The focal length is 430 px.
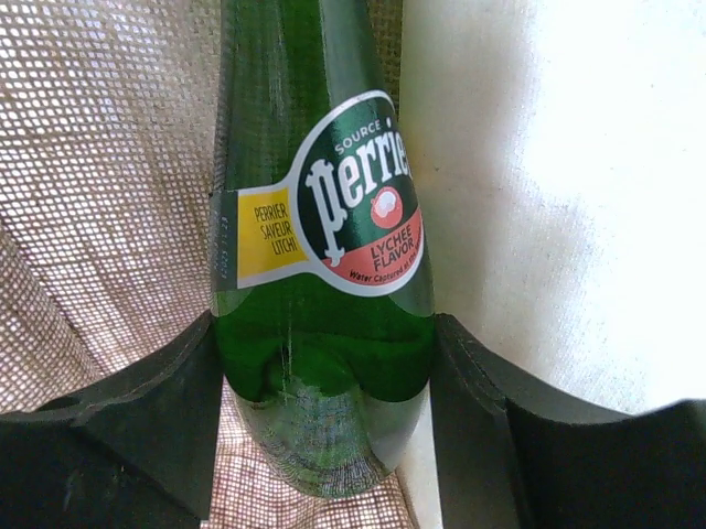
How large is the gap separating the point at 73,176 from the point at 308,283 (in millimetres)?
98

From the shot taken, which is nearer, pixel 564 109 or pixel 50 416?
pixel 50 416

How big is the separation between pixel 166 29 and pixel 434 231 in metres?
0.099

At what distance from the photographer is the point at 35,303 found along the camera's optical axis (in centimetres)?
15.2

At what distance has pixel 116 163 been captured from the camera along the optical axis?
14.4 centimetres

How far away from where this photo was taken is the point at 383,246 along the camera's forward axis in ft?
0.333

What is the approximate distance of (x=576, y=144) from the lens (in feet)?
0.379

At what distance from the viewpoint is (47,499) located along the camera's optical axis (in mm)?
55

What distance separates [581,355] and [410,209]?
0.110 meters

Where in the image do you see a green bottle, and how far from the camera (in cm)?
[331, 220], 9.5 cm

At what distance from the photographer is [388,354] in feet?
0.371

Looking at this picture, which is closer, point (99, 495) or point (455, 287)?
point (99, 495)

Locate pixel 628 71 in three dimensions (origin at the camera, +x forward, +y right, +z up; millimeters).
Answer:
(101, 65, 47)

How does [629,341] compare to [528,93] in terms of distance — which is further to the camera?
[629,341]

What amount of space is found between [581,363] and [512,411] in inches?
4.80

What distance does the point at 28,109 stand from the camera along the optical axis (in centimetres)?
12.8

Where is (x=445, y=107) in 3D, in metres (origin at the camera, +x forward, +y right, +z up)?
(0.117, 0.024, 0.044)

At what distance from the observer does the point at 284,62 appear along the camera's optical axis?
0.281 ft
